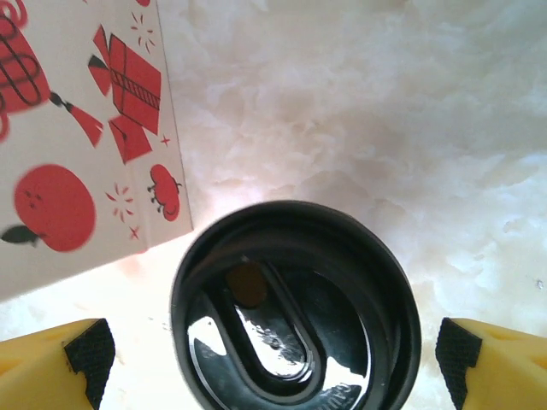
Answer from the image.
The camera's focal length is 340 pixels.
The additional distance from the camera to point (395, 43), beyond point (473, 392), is 11.6 centimeters.
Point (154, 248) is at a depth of 25.8 centimeters.
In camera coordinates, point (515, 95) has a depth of 18.0 centimeters.
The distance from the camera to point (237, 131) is 22.8 centimeters.
